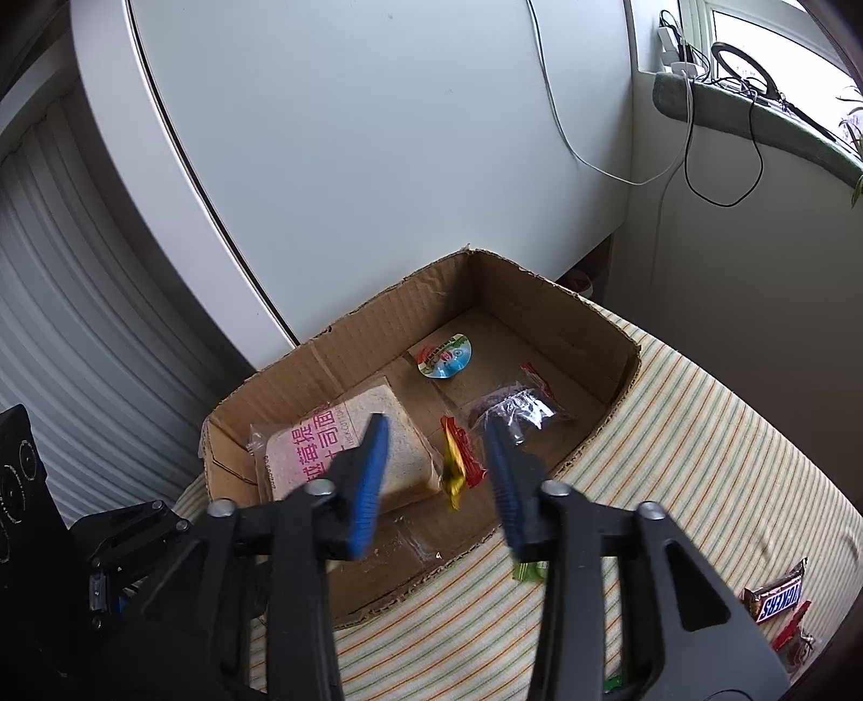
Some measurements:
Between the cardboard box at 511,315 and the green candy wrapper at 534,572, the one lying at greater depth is the cardboard box.
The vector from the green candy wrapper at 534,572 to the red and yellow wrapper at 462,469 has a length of 8 centimeters.
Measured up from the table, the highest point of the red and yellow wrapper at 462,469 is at 2 centimeters.
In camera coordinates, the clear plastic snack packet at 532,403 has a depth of 20 centimeters.
